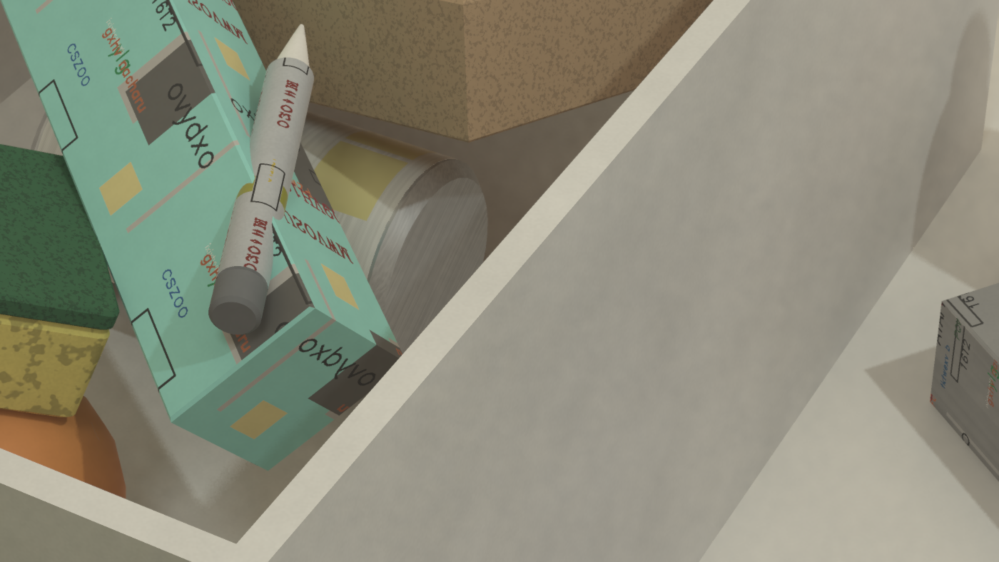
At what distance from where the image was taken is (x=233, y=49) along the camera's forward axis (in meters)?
0.666

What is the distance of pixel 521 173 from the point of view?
0.818m

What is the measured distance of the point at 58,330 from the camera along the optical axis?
24.03 inches

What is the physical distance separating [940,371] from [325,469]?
293 millimetres

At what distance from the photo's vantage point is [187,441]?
28.57 inches

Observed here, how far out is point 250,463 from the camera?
0.718 meters

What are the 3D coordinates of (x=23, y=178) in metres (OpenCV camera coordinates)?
(-0.118, -0.025, 0.641)

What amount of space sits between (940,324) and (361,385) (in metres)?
0.184

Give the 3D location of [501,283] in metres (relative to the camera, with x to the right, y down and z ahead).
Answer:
(0.001, 0.001, 0.515)

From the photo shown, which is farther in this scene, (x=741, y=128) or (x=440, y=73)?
(x=440, y=73)

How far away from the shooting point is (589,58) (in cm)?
69.5

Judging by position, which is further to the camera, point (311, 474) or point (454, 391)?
point (454, 391)

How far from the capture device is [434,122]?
67.6 cm

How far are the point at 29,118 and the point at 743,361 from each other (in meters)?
0.288

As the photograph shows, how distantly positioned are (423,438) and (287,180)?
134mm

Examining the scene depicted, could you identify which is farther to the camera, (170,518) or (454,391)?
(454,391)

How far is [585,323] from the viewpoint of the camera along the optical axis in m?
0.561
